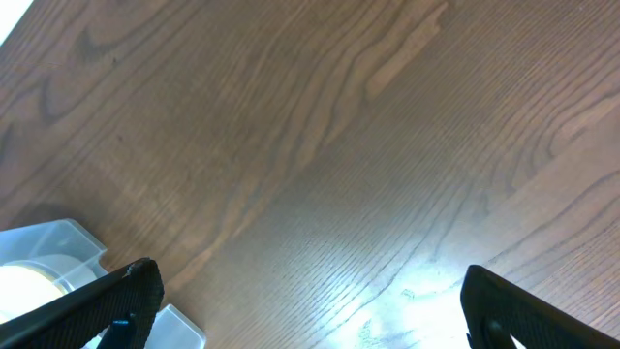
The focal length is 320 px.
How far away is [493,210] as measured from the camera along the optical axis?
0.34 m

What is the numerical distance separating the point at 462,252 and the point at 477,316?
11.60 inches

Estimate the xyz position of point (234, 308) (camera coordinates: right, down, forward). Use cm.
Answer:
(-8.7, 16.4, 37.9)

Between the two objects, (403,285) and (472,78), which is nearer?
(472,78)

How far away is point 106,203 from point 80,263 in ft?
0.24

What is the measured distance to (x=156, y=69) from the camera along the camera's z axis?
13.73 inches

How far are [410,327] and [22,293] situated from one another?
417 millimetres

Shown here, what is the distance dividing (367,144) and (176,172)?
8.63 inches

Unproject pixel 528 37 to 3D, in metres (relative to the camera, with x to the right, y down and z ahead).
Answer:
(0.222, -0.136, 0.313)

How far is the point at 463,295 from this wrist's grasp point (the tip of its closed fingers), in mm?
47

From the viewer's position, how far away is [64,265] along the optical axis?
0.34 meters

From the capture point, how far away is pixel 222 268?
1.226ft

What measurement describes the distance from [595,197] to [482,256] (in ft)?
0.42

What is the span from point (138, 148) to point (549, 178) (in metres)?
0.46

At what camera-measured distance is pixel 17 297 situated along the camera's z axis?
32.0 centimetres

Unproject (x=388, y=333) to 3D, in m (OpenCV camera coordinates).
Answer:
(0.096, 0.189, 0.367)

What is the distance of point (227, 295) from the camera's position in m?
0.38

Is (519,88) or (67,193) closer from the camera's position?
(519,88)

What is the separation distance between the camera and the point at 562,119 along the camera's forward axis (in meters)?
0.32

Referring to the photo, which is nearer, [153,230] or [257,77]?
[257,77]

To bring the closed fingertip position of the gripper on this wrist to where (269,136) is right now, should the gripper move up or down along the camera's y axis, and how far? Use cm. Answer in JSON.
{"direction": "up", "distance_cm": 7.6}

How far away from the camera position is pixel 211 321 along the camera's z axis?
0.38 m

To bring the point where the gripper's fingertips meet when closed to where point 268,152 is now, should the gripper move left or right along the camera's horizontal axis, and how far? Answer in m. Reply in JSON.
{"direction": "left", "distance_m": 0.042}

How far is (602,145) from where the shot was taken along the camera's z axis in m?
0.32

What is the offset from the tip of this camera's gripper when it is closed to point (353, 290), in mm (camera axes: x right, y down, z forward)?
(53, 101, 269)
